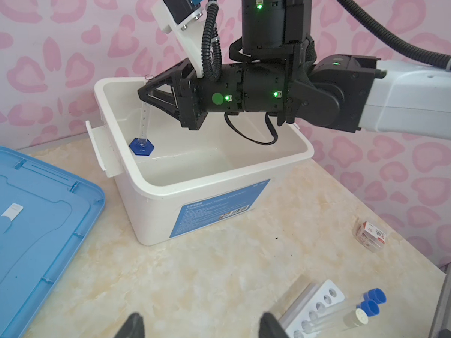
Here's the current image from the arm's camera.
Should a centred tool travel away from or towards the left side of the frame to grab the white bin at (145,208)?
towards
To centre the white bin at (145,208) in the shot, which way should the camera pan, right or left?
left
